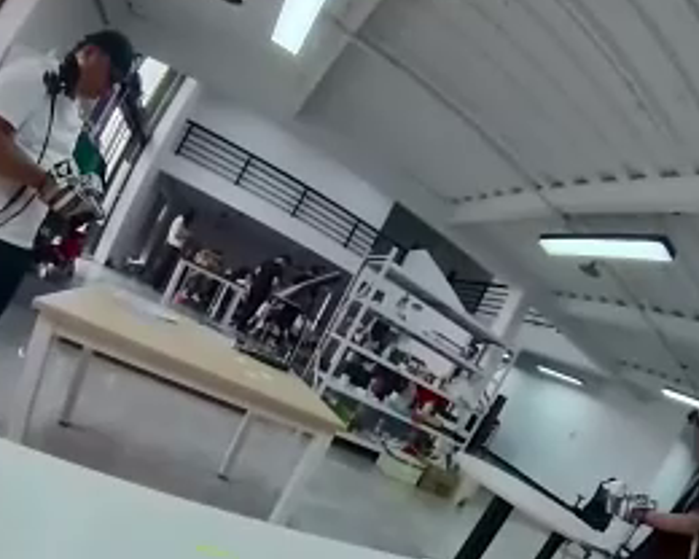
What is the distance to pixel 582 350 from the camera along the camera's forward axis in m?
4.746

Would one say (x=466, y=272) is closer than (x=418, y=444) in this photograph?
No

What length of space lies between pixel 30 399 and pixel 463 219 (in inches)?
155.62

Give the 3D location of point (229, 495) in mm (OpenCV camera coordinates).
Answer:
(-610, 1047, 1761)

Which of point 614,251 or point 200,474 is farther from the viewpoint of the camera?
point 614,251

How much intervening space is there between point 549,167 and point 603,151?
0.529m

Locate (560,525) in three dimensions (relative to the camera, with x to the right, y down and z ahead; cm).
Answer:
(99.6, 105.0, 148.7)

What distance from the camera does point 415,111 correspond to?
3307 mm

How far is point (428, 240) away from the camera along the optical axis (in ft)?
20.355

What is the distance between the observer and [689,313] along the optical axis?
327.0 centimetres

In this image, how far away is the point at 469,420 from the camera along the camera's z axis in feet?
13.113

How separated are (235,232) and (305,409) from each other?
4.950 m

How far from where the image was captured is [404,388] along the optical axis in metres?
4.075

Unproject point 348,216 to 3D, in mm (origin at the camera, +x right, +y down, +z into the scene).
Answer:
(-18, -882, 5879)

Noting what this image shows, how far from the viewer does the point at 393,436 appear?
4.000 m

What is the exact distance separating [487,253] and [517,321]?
2.835 feet

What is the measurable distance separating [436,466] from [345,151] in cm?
325.7

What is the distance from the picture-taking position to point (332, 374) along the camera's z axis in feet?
12.036

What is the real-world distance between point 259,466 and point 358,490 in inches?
34.42

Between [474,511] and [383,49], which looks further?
[474,511]

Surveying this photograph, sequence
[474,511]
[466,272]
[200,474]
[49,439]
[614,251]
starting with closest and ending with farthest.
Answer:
[49,439] < [200,474] < [614,251] < [474,511] < [466,272]

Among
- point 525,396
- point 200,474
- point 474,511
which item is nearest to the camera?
point 200,474

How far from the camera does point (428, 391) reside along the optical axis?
4.031 metres
